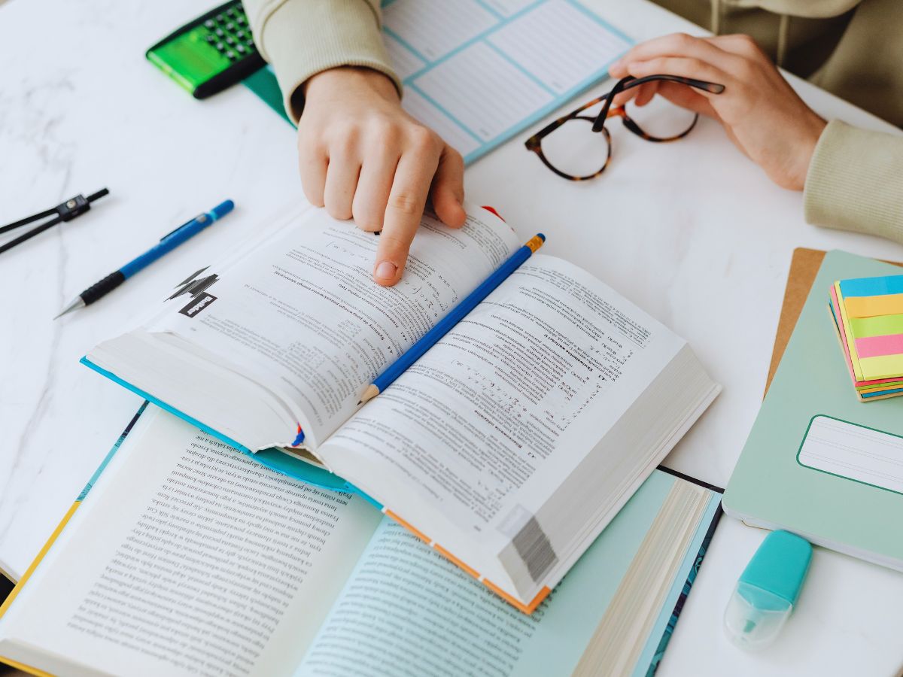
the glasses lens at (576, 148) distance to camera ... 88.7 cm.
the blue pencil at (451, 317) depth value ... 73.6 cm.
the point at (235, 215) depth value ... 84.0 cm.
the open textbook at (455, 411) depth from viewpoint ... 67.8 cm.
